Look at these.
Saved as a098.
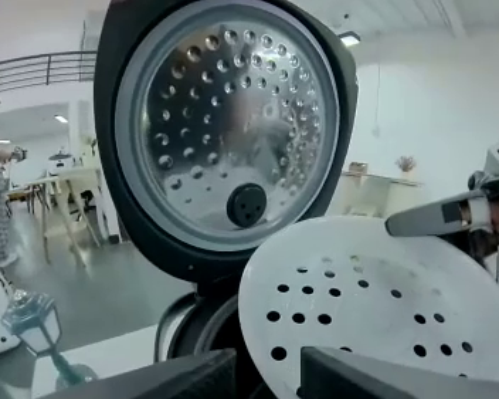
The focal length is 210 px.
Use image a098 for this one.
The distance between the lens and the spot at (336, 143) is 0.25 m.
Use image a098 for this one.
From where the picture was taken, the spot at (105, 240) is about 1.92 m away.
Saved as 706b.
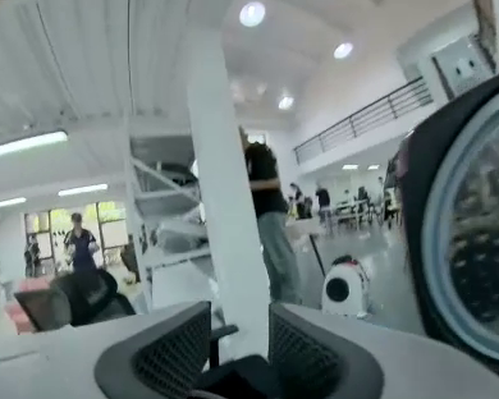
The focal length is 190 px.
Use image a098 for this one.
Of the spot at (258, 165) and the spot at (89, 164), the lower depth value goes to the spot at (258, 165).
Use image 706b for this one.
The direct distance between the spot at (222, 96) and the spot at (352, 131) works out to 5.49 m.
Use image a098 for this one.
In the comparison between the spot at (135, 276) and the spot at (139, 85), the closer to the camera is the spot at (139, 85).
